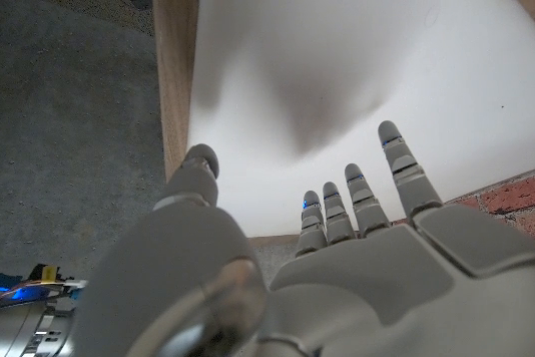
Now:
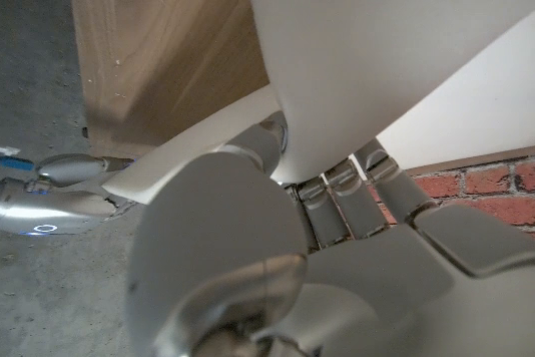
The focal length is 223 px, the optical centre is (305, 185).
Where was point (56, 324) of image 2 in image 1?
out of view
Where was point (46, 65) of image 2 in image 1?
[129, 175]
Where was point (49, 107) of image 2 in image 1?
[135, 210]
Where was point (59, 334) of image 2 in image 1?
out of view
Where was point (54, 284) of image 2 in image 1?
out of view
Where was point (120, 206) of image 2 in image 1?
hidden
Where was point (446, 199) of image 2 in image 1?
out of view
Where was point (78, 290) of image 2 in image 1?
out of view
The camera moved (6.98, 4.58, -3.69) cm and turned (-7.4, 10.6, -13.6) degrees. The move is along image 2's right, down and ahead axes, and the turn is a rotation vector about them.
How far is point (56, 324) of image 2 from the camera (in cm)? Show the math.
Same point in image 1: out of view, so can't triangulate
Depth ≈ 61.3 cm
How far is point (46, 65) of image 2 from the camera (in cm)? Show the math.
Same point in image 1: (129, 175)
Lens distortion: small, but non-square pixels can throw off triangulation
Depth ≈ 65.5 cm
